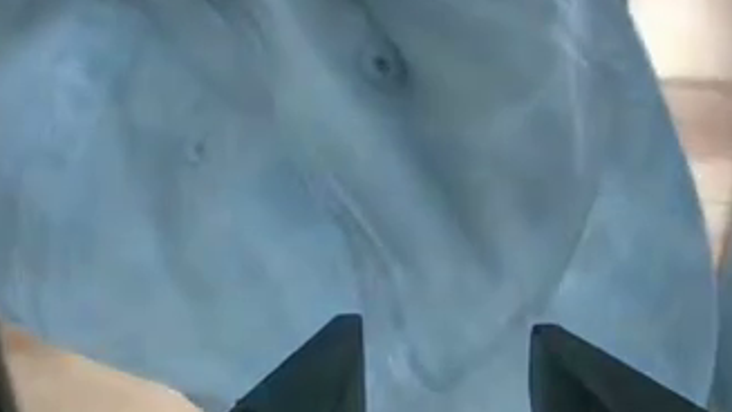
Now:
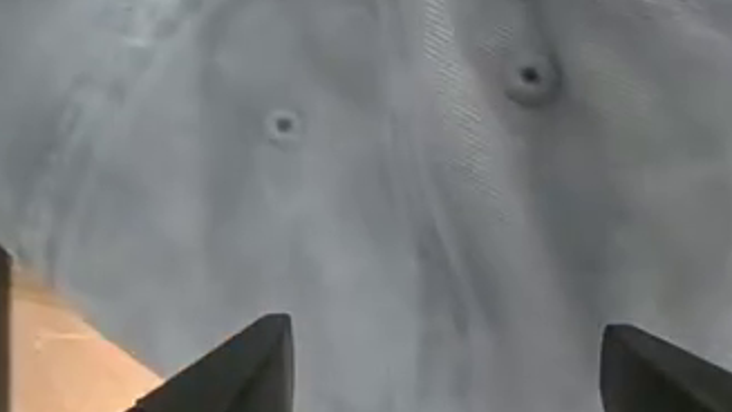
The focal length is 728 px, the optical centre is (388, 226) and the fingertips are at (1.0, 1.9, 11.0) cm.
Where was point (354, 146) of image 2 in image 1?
[261, 151]
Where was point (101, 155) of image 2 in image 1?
[57, 215]
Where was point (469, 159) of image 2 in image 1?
[350, 140]
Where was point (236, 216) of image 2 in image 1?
[181, 234]
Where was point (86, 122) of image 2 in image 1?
[36, 191]
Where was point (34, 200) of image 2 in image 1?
[12, 269]
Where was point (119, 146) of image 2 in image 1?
[70, 204]
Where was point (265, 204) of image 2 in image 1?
[202, 218]
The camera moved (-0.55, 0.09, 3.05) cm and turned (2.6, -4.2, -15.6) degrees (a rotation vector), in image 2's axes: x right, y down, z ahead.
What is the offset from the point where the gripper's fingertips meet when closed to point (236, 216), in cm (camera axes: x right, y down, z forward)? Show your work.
In image 1: (181, 234)
Lens distortion: small
Corrected for the turn = (181, 234) rotated by (-2.6, 4.2, 15.6) degrees = (238, 218)
Parallax in x = 238 − 236 = 2 px, too small to triangulate
Depth by eye ≈ 16.8 cm
Right of the camera = (x − centre x) × depth ÷ focal length = (236 − 388) × 16.8 ÷ 728 = -3.5 cm
Down from the camera = (y − centre y) × depth ÷ focal length = (216 − 226) × 16.8 ÷ 728 = -0.2 cm
Offset = (right, down, depth) − fingertips = (-3.5, -0.2, 16.8) − (1.0, 1.9, 11.0) = (-4.5, -2.1, 5.8) cm
Between the fingers? no
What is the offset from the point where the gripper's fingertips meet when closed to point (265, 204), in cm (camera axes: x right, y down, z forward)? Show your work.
In image 1: (202, 218)
Lens distortion: small
Corrected for the turn = (202, 218) rotated by (-2.6, 4.2, 15.6) degrees = (262, 209)
Parallax in y = 209 − 204 = 5 px, too small to triangulate
Depth by eye ≈ 16.6 cm
Right of the camera = (x − centre x) × depth ÷ focal length = (265 − 388) × 16.6 ÷ 728 = -2.8 cm
Down from the camera = (y − centre y) × depth ÷ focal length = (204 − 226) × 16.6 ÷ 728 = -0.5 cm
Offset = (right, down, depth) − fingertips = (-2.8, -0.5, 16.6) − (1.0, 1.9, 11.0) = (-3.8, -2.4, 5.6) cm
Between the fingers? no
